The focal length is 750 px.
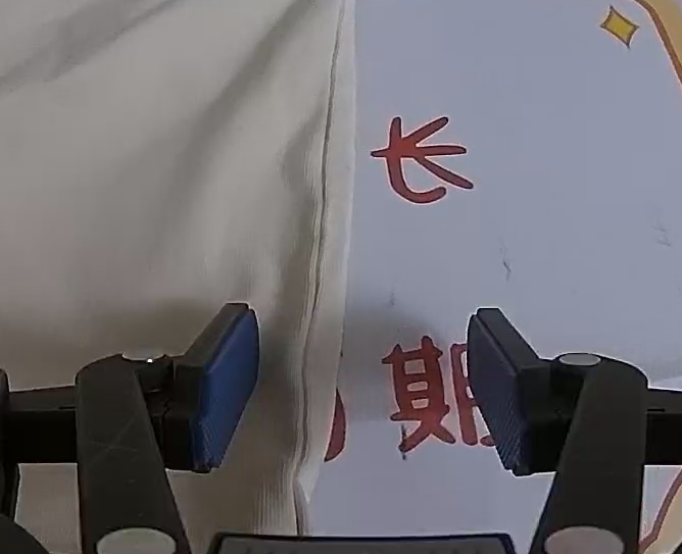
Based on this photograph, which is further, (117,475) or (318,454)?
(318,454)

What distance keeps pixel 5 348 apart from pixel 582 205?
151 mm

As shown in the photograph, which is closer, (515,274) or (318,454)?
(318,454)

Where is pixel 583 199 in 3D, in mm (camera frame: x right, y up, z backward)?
(66, 20, -200)

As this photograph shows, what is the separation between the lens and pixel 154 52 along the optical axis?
20.0cm

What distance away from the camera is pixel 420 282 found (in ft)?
0.609

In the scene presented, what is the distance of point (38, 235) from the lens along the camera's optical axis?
6.93 inches

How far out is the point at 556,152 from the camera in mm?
206

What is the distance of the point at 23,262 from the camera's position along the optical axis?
0.172 m

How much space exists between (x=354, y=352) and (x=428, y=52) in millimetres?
95

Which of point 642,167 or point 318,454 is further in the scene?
point 642,167

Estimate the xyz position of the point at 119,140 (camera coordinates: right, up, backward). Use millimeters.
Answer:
(-57, 34, -188)

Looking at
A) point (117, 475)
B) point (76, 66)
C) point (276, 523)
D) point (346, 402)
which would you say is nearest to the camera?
point (117, 475)

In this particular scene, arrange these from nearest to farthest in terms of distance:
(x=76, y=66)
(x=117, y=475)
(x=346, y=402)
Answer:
(x=117, y=475)
(x=346, y=402)
(x=76, y=66)

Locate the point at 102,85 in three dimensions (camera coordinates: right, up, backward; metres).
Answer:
(-0.065, 0.050, -0.195)

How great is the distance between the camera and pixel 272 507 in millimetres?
153

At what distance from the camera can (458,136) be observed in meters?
0.204

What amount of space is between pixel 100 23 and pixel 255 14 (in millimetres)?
46

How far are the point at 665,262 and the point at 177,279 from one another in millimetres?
127

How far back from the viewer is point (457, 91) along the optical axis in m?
0.211

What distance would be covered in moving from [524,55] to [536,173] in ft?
0.141

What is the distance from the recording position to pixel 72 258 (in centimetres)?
17.4

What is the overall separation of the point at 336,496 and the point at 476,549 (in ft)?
0.344
